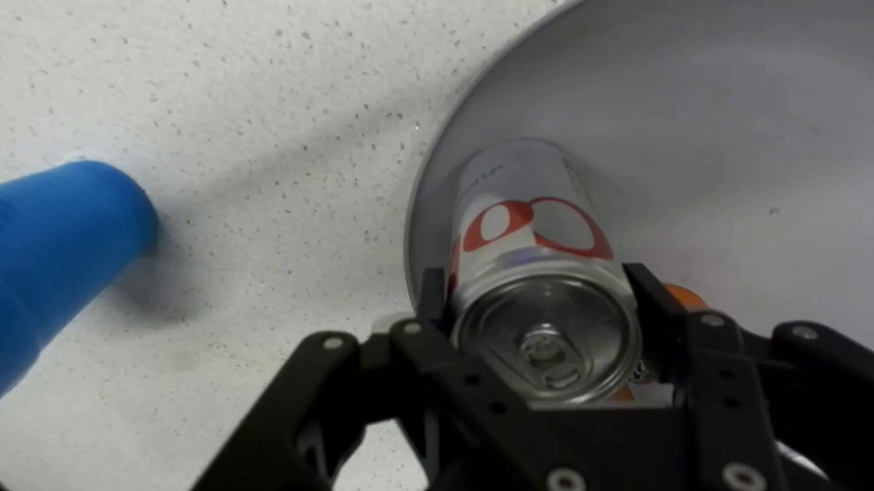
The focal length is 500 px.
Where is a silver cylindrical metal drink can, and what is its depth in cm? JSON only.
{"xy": [541, 297], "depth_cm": 14.0}
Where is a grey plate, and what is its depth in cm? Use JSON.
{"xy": [702, 96], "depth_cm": 20.1}
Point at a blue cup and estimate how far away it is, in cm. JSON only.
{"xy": [77, 212], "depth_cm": 23.0}
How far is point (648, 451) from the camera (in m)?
0.08
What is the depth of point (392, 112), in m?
0.23
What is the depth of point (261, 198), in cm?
25.9
